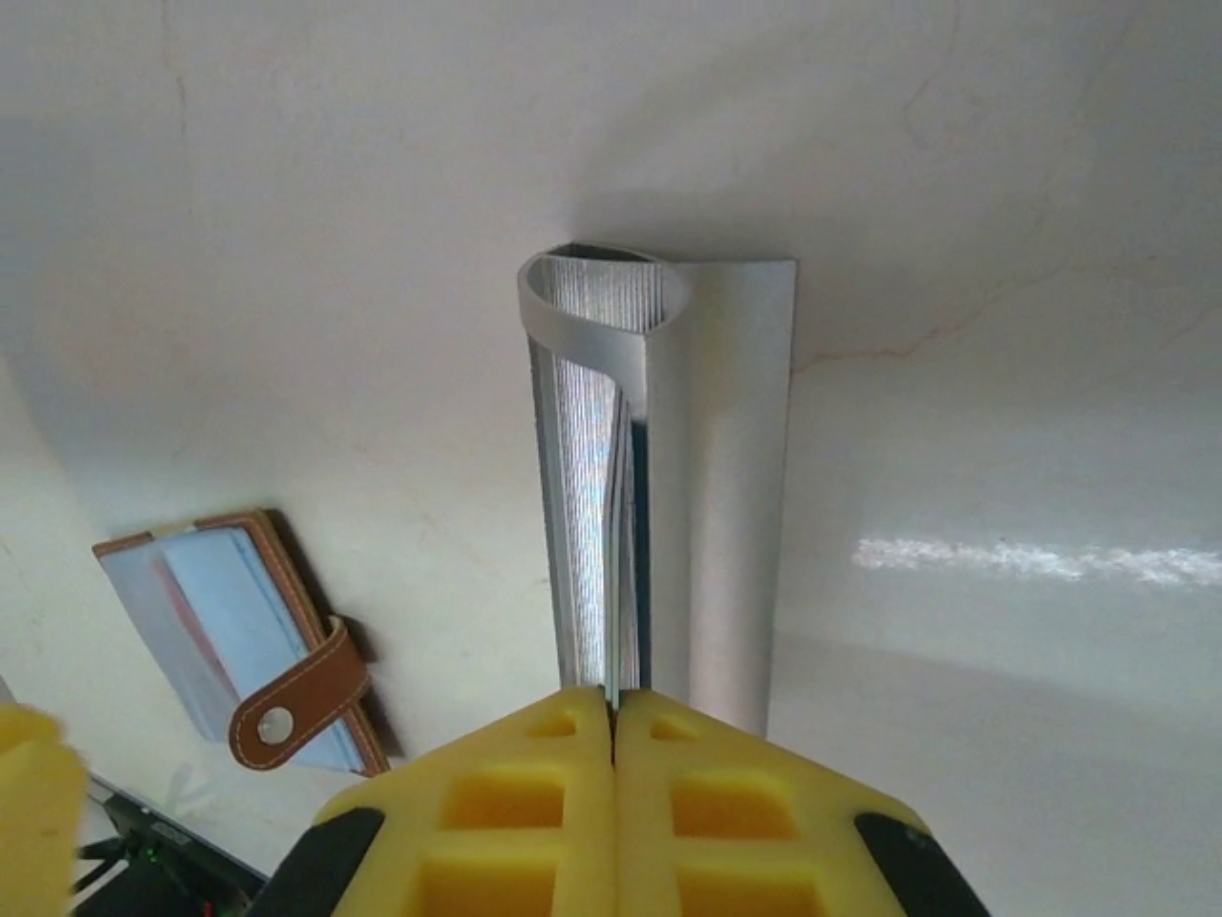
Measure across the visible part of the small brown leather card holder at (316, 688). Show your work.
True size ≈ 10.0 cm
Edge pixels: (180, 528), (328, 768)
Size in the image = √((328 - 180)² + (768 - 528)²) = 282 px
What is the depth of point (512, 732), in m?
0.08
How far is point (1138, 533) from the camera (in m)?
0.10
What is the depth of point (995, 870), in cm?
14.2
